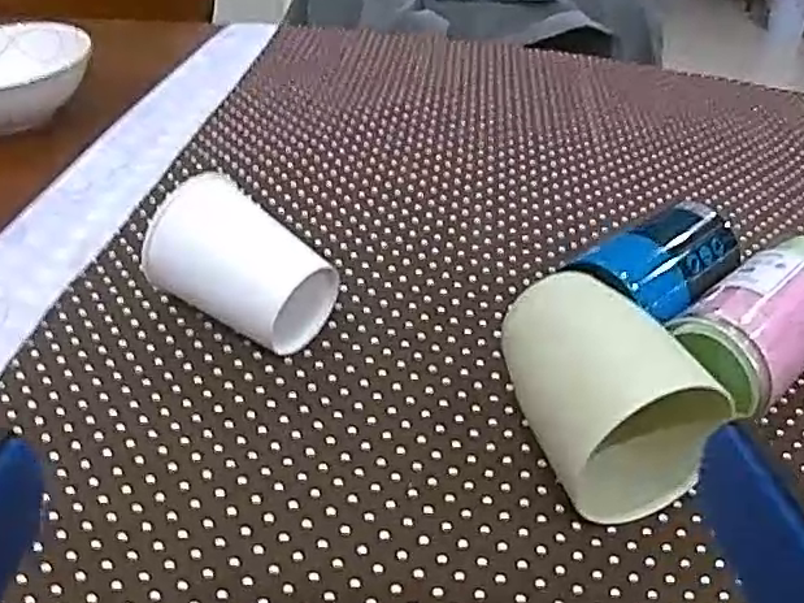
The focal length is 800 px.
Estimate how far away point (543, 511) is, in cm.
32.4
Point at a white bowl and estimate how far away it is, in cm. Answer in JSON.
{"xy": [18, 90], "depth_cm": 59.8}
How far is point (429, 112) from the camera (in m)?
0.69
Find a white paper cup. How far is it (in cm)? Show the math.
Location: (220, 254)
Endpoints: (160, 205), (313, 335)
Apparent span = √((313 − 160)² + (335 − 205)²) = 201 px
Actual span ≈ 10.6 cm
Distance = focal length × actual span ÷ apparent span = 800 × 10.6 ÷ 201 = 42.2 cm
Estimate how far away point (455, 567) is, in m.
0.30
